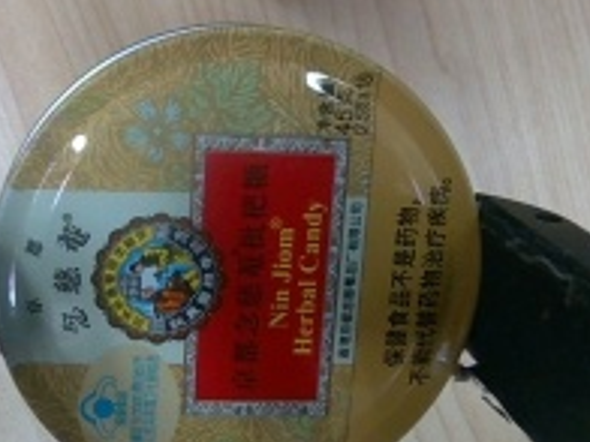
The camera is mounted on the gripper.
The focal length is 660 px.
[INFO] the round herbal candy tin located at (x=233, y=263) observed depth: 8.3 centimetres
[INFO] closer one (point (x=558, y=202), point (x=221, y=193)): Point (x=221, y=193)
